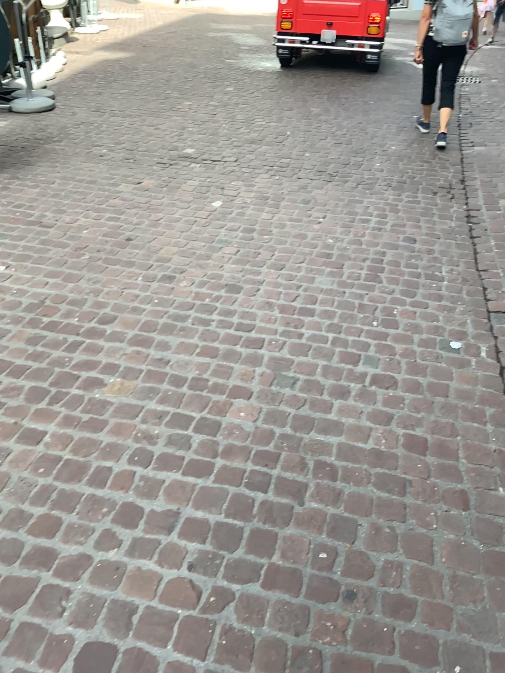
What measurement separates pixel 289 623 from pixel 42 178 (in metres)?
3.85

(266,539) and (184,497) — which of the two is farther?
(184,497)

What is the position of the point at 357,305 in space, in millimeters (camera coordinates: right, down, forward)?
(528, -121, 2771)

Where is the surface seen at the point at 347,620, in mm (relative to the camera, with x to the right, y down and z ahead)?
(247, 751, 1438)

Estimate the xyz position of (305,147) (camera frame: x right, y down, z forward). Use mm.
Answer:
(478, -1619, 4957)

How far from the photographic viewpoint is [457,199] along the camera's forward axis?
401cm

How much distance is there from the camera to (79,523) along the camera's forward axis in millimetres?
1695

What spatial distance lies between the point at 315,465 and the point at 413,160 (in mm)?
3599

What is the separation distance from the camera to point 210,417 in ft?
6.88

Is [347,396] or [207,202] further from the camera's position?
[207,202]

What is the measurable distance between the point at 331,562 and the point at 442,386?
958mm

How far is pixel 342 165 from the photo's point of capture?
15.0 feet

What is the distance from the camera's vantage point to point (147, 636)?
55.4 inches

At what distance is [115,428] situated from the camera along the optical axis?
6.71ft

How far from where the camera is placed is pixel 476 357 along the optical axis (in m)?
2.40

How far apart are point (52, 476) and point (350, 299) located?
5.36 feet

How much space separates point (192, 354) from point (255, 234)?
1294 mm

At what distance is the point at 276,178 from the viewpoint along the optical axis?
14.1 feet

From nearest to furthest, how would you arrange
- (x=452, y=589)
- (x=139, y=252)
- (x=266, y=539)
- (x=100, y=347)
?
1. (x=452, y=589)
2. (x=266, y=539)
3. (x=100, y=347)
4. (x=139, y=252)

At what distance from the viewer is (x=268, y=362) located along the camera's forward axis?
7.82ft

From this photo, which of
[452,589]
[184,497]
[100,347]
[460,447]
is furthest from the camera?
[100,347]

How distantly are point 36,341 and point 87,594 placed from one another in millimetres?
1316
